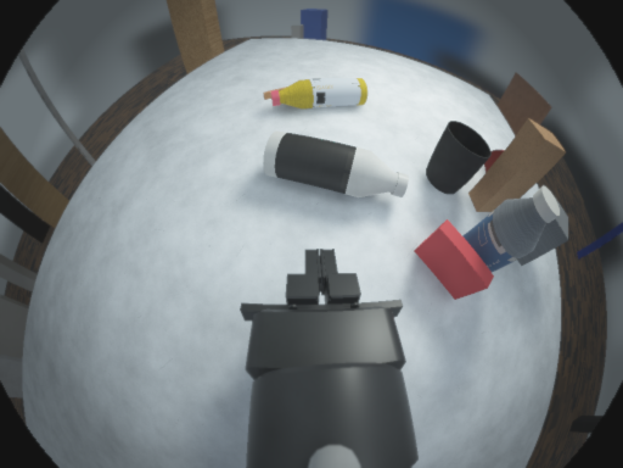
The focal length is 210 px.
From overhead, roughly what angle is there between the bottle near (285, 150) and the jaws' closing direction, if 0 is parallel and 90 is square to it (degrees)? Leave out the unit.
17

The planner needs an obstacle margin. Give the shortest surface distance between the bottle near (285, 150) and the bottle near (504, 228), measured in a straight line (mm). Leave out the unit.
90

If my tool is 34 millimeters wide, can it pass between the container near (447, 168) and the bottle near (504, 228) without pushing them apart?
yes

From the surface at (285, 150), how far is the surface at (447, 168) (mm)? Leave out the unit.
213

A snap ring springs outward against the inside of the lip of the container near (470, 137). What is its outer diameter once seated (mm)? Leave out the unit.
71

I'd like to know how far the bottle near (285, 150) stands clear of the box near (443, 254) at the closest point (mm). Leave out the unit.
55

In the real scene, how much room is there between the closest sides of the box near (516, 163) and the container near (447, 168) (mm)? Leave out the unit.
16

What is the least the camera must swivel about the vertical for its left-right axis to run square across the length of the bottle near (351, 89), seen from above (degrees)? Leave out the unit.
74

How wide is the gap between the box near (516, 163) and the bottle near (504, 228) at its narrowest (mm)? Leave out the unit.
67

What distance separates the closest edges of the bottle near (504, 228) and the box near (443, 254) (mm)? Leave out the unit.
6

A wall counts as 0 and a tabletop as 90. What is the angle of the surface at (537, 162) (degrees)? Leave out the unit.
0

